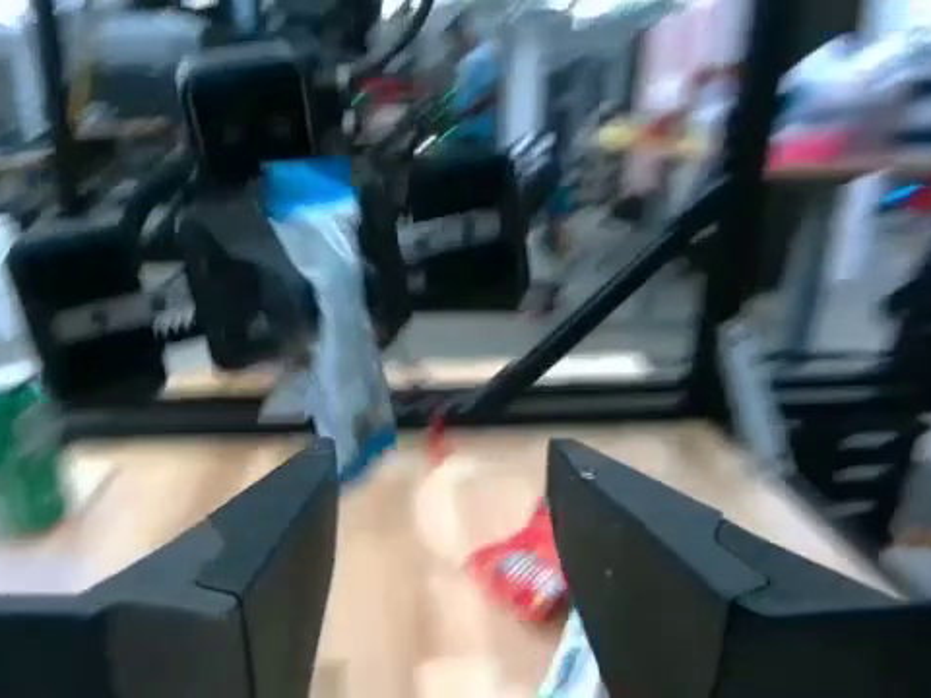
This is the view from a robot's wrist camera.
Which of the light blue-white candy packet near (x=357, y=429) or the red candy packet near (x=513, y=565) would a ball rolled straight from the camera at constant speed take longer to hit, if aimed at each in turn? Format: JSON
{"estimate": "the red candy packet"}
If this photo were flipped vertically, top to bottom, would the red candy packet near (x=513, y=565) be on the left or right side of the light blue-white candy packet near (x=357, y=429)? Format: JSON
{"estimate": "right"}
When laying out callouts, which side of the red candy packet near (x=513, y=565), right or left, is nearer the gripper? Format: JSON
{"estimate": "left"}
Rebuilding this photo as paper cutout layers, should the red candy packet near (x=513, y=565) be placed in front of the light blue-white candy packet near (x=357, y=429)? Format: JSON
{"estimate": "no"}
